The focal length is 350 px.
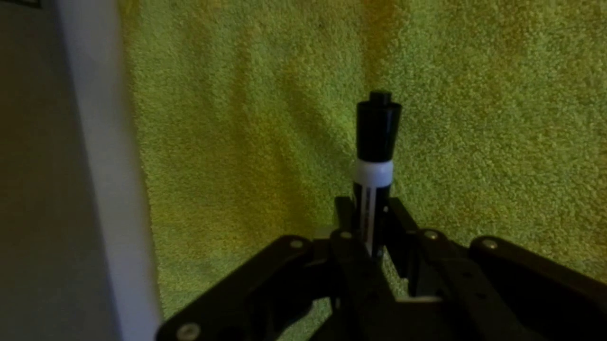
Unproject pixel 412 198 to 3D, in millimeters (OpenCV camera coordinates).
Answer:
(57, 14, 187)

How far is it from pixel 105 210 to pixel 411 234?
0.761 ft

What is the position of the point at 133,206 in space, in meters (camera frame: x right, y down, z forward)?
(-0.126, 0.025, 0.254)

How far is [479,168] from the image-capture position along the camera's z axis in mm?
173

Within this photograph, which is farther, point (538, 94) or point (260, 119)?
point (260, 119)

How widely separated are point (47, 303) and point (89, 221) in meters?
0.059

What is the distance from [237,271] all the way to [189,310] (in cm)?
2.0

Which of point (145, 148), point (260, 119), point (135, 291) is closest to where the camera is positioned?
point (260, 119)

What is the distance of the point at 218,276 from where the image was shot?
243mm

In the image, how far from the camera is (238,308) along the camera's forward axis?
0.294 feet

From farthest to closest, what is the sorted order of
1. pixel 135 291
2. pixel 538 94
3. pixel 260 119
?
pixel 135 291 > pixel 260 119 > pixel 538 94

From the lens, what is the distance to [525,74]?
0.517 ft

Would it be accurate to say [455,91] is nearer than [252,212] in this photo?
Yes

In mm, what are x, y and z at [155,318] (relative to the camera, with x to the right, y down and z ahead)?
(-119, 117, 276)

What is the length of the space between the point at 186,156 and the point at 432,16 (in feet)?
0.537

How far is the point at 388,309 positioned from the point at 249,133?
0.146 metres

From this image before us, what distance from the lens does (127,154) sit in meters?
0.244

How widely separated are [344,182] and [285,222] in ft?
0.152

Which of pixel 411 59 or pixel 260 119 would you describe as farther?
pixel 260 119

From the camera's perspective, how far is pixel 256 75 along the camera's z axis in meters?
0.197

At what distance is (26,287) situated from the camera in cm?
22.1

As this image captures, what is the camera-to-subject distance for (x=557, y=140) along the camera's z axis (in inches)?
6.27

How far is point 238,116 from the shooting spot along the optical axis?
0.207m
